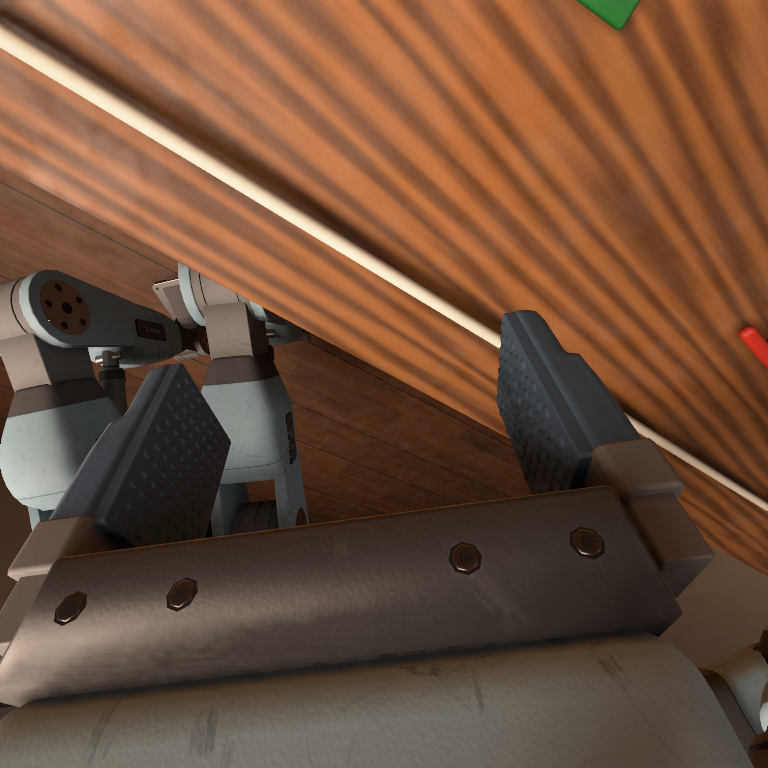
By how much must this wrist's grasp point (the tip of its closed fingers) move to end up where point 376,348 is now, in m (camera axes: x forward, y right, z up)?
(0.264, 0.003, 0.035)

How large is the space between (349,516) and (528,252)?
1900mm

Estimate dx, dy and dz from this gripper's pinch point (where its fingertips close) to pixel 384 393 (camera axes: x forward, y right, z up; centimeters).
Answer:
(134.7, 1.2, -3.5)

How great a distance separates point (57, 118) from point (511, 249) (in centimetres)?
32.7

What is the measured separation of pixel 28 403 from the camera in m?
0.64

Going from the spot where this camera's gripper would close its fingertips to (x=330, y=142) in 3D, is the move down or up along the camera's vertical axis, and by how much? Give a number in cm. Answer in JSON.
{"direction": "up", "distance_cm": 16.4}

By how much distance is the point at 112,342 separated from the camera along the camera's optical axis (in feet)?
2.52

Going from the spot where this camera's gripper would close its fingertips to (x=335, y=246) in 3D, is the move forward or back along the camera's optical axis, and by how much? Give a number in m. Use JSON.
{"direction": "forward", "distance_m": 0.171}

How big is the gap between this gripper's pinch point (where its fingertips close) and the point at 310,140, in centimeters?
22.1

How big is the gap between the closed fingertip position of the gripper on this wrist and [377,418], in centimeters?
144.1

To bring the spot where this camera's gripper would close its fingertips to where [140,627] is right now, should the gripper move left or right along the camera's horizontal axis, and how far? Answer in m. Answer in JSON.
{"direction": "left", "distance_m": 0.025}

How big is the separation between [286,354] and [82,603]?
51.27 inches

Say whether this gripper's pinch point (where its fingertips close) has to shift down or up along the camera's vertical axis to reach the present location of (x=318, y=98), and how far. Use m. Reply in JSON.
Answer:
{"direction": "up", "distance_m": 0.182}

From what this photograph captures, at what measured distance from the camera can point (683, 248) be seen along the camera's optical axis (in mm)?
345

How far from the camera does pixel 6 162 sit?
27.0 centimetres

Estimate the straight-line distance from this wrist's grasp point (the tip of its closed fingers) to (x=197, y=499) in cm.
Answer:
5.7

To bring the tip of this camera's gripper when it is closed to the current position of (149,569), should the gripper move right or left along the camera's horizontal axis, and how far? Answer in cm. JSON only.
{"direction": "left", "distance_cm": 2.7}

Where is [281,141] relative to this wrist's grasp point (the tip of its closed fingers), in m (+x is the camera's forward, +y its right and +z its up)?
(0.141, -0.059, 0.163)

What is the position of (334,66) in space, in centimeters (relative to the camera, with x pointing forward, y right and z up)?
(24.7, -3.0, 19.4)

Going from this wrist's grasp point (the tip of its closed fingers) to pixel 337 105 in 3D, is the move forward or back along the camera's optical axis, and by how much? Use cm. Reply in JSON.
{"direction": "forward", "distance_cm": 13.0}
